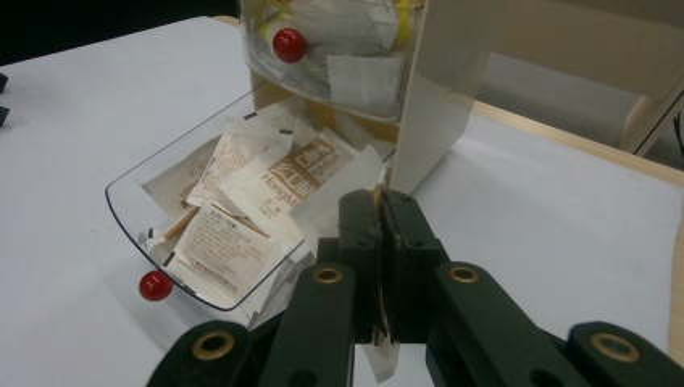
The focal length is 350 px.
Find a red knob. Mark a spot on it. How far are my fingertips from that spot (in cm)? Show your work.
Where the fingertips would meet: at (369, 213), depth ~ 11.2 cm
Red knob: at (287, 39), depth ~ 17.9 cm
Ahead = object depth - fingertip depth = 17.9 - 11.2 = 6.7 cm
Right of the fingertips ~ -3.6 cm
Down from the fingertips ~ -8.5 cm
Distance = sqrt(ahead**2 + right**2 + down**2) = sqrt(6.7**2 + (-3.6)**2 + (-8.5)**2) = 11.4 cm
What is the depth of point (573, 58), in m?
1.269
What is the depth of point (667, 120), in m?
1.260
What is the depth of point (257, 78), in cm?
25.5
